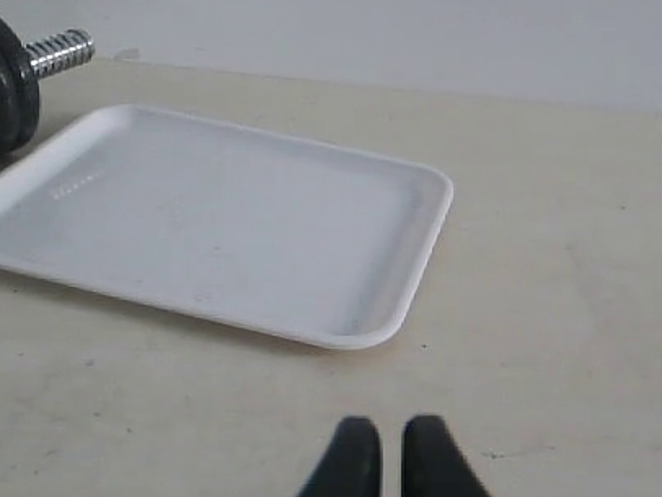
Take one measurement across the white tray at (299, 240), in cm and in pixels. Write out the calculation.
Physical size ≈ 26.1 cm
Edge pixels: (8, 170), (423, 268)
Size in the image = sqrt((423 - 8)^2 + (268 - 170)^2) = 426 px
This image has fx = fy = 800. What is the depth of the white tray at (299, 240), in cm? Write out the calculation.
Distance from the camera = focal length * physical size / size in the image = 800 * 26.1 / 426 = 49.0 cm
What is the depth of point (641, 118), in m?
0.666
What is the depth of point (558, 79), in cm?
66.1
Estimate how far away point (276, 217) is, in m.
0.491
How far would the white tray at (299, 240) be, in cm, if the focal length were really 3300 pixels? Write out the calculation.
Distance from the camera = focal length * physical size / size in the image = 3300 * 26.1 / 426 = 202.2 cm
